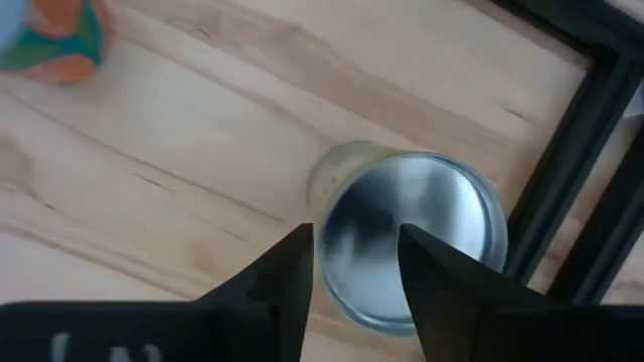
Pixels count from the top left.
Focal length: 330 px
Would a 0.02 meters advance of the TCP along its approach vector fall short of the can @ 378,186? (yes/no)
No.

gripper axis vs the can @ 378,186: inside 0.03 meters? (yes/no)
Yes.

